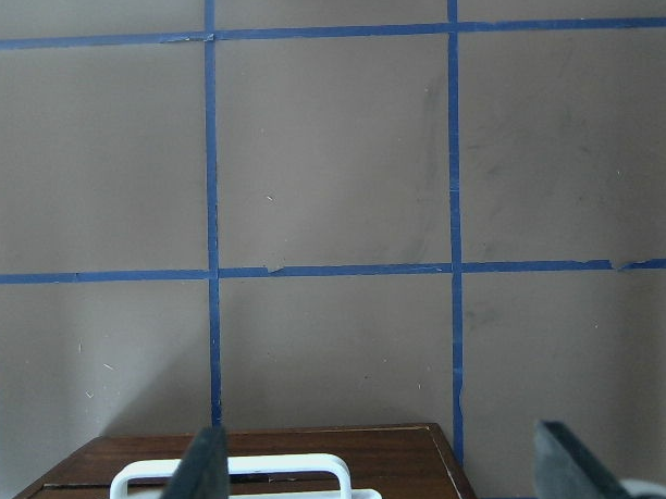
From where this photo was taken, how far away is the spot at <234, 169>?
0.511 m
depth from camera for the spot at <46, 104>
0.516 m
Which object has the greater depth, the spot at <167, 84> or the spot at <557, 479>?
the spot at <167, 84>
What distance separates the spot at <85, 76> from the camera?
0.514 m
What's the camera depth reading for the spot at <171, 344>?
0.518 m
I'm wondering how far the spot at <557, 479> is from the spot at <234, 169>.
0.438 m
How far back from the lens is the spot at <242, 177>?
0.511 m
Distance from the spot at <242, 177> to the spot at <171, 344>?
0.185 m
